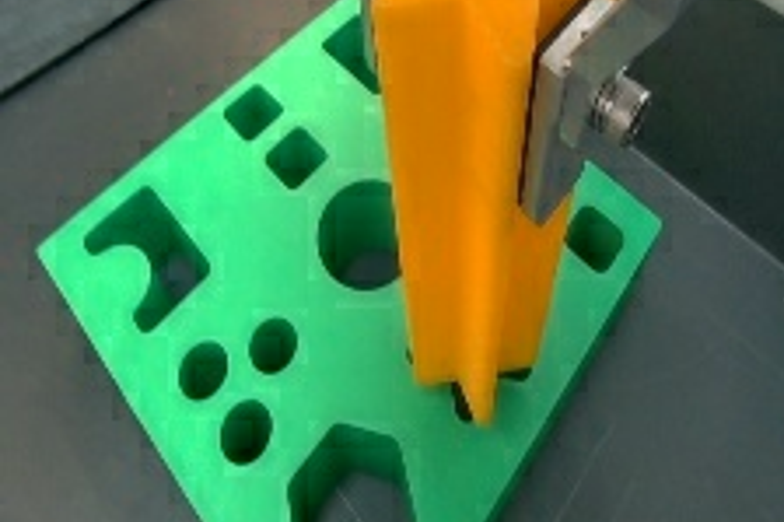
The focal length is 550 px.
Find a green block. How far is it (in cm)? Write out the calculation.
Position in the image: (229, 285)
Edge pixels: (117, 183), (519, 470)
Apparent size = sqrt((519 - 117)**2 + (470 - 183)**2) = 494 px
Physical size ~ 23.6 cm
Depth = focal length * physical size / apparent size = 550 * 23.6 / 494 = 26.3 cm
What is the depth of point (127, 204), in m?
0.291
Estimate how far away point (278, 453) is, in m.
0.231
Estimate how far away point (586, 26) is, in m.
0.110
